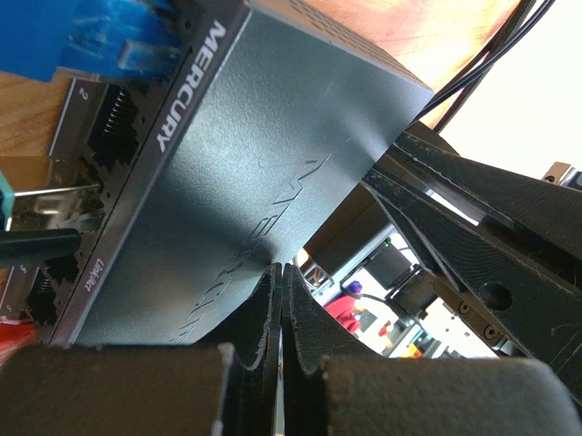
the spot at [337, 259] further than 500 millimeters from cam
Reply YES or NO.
NO
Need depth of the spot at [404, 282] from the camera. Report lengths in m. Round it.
0.62 meters or so.
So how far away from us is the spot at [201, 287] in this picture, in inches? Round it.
It's 4 inches away.
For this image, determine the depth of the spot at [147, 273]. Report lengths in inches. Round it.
Around 3 inches.
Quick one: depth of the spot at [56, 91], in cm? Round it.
Close to 6 centimeters.
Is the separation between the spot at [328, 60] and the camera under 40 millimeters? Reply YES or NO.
NO
